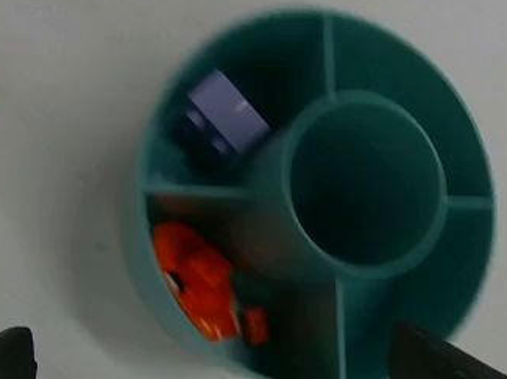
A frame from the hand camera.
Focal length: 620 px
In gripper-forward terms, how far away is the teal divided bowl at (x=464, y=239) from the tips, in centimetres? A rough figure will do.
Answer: ~9 centimetres
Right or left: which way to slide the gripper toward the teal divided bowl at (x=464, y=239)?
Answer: right
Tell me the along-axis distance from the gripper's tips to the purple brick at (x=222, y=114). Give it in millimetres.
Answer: ~130 millimetres
